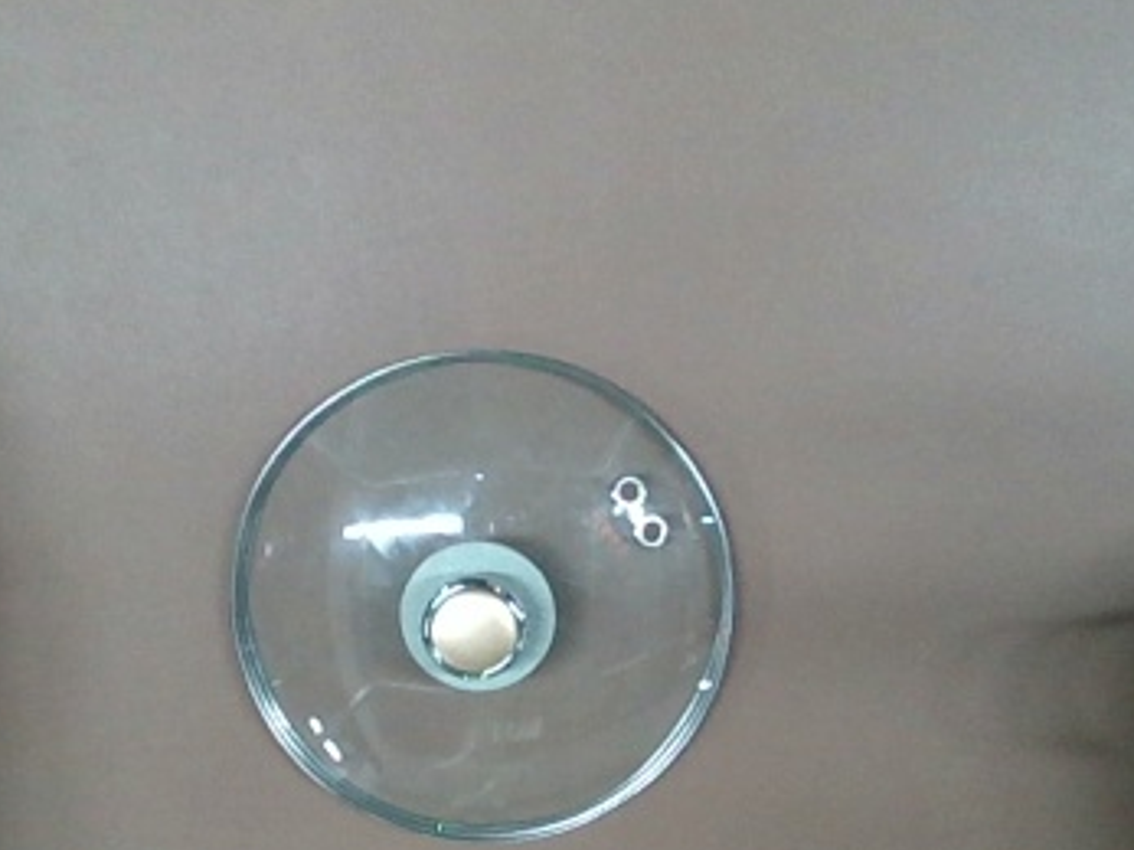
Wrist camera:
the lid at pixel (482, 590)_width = 24.0 centimetres
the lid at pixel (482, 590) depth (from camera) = 55.2 centimetres
